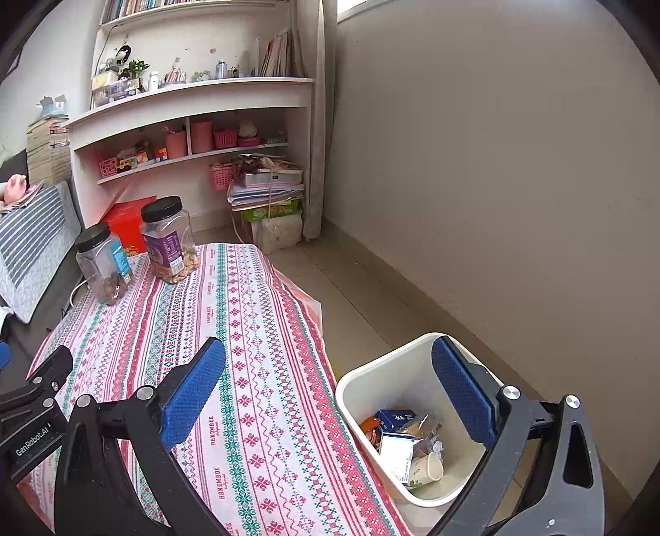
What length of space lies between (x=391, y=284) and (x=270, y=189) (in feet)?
2.048

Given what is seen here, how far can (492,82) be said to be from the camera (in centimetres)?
37.7

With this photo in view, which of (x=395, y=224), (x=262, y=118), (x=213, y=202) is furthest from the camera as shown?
(x=213, y=202)

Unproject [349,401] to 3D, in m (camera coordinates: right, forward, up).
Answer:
(0.030, 0.357, -0.205)

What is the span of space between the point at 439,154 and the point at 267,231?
738mm

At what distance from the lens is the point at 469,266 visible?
60.5 cm

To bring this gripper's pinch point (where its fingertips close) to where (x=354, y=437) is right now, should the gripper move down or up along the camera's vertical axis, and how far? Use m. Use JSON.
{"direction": "down", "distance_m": 0.170}

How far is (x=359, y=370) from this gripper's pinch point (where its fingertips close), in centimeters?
23.8

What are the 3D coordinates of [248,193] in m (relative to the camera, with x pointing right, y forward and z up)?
(-0.338, 0.982, 0.311)

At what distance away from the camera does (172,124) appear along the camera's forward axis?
87.2 cm

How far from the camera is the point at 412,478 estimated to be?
0.294m

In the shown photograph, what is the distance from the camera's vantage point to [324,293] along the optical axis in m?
0.908

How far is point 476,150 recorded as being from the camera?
0.496 meters

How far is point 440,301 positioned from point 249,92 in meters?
0.993

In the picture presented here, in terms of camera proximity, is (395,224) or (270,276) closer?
(270,276)

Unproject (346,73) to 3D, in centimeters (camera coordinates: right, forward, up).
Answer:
(6.7, 81.5, 80.7)

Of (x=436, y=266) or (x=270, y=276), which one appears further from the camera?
(x=436, y=266)

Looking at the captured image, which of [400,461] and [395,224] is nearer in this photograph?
[400,461]

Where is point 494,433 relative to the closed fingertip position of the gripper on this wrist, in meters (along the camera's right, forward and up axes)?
(0.048, -0.077, -0.013)

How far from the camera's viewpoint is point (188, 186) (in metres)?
1.171

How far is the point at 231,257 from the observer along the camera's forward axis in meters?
0.580

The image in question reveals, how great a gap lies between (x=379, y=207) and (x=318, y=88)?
0.543 metres

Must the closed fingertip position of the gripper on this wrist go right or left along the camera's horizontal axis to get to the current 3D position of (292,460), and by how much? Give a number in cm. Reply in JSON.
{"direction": "left", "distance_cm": 4.4}

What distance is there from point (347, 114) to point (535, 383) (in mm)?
1124

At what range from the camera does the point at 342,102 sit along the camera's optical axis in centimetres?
90.1

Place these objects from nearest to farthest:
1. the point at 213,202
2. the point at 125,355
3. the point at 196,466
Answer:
the point at 196,466
the point at 125,355
the point at 213,202

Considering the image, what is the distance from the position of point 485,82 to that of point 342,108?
65.1cm
